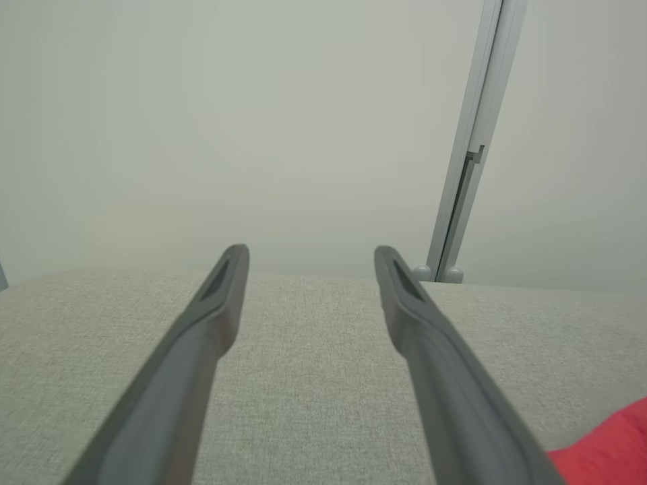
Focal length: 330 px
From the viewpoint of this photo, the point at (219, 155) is 62.9 centimetres away.
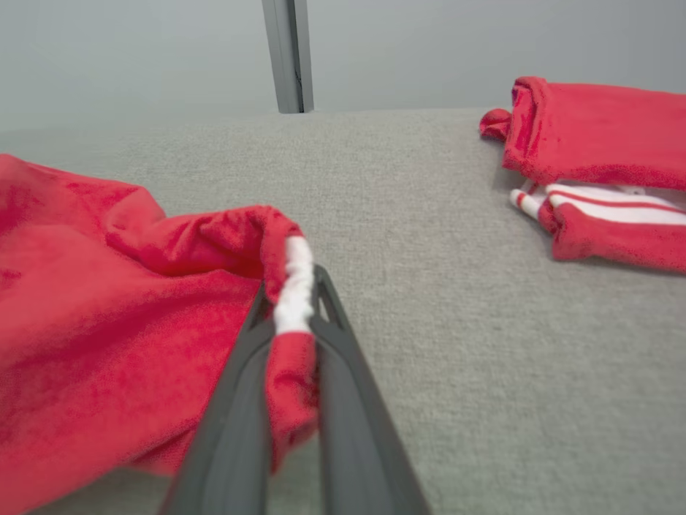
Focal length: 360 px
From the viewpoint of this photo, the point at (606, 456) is 12.0 centimetres away.
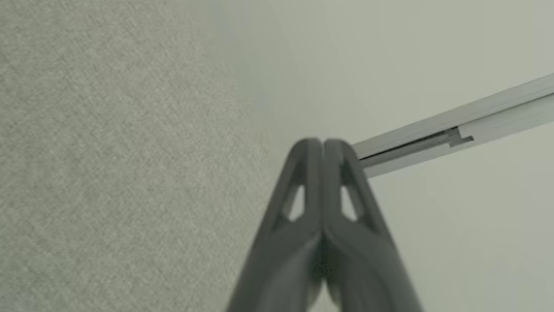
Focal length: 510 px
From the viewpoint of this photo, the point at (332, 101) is 72.7 centimetres away.
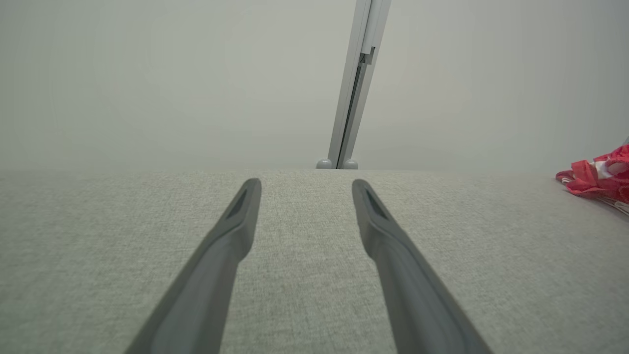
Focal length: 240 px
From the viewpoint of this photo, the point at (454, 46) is 52.9 centimetres away.
